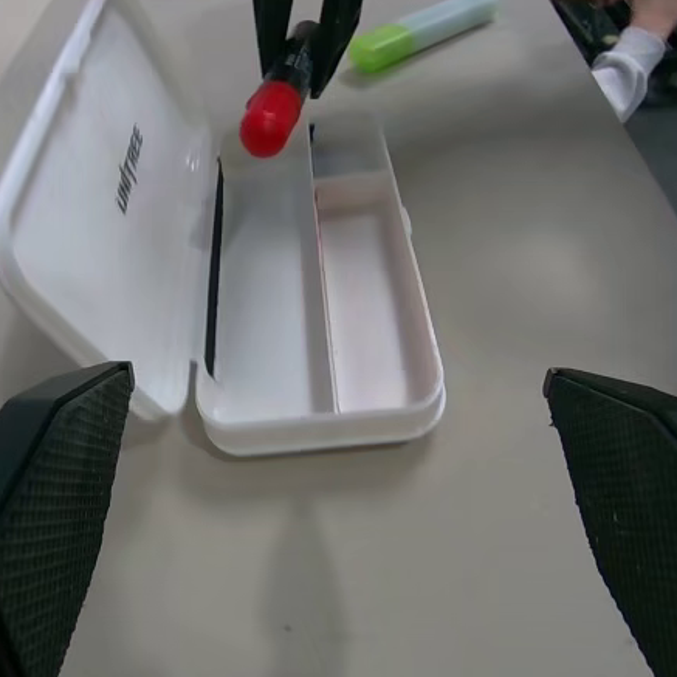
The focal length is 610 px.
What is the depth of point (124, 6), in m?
0.24
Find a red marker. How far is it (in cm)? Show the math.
Position in the image: (274, 106)
Opposite edges: (264, 78), (303, 100)
Apparent size = √((303 - 264)² + (100 - 78)²) = 45 px
Actual size ≈ 1.7 cm
Distance from the camera = focal length · actual size / apparent size = 610 · 1.7 / 45 = 23.0 cm
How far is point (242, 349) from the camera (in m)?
0.24
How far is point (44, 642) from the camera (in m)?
0.07
